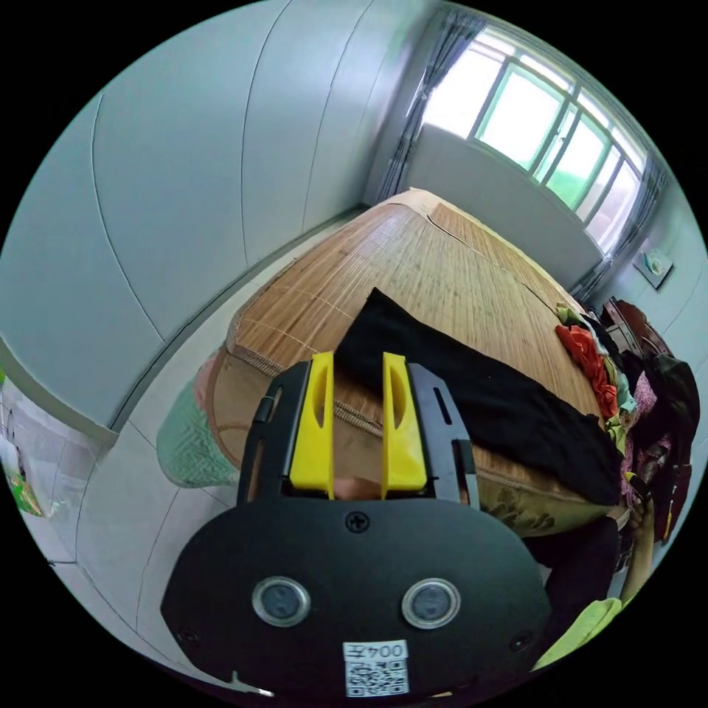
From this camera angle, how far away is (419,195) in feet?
3.120

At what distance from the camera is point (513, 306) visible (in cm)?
52.2

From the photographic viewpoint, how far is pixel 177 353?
75.5 cm

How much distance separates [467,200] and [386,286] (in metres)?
2.246

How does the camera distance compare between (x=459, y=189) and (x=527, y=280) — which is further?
(x=459, y=189)

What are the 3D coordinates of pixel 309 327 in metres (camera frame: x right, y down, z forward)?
(-0.054, -0.038, 0.237)

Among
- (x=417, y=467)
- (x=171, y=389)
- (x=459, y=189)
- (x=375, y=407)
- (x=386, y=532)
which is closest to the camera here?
(x=386, y=532)

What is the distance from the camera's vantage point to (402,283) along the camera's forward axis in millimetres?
360

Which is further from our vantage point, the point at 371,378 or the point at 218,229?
the point at 218,229

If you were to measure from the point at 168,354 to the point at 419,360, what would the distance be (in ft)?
3.393

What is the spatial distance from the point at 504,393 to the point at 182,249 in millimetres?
1079

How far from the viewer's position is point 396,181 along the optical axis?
165.9 centimetres

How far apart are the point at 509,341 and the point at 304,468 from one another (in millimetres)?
509

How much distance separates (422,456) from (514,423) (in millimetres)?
297

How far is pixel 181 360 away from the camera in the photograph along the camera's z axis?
0.750 meters

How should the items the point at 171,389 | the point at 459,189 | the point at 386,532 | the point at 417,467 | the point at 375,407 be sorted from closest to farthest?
the point at 386,532
the point at 417,467
the point at 375,407
the point at 171,389
the point at 459,189

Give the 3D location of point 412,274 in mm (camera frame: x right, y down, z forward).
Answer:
(114, -174, 394)

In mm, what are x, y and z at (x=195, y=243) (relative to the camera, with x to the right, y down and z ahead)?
(-658, -479, 623)

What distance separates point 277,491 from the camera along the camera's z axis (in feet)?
0.185

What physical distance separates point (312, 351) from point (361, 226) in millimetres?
370

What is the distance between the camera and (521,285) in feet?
2.200

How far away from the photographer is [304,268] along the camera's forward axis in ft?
0.973
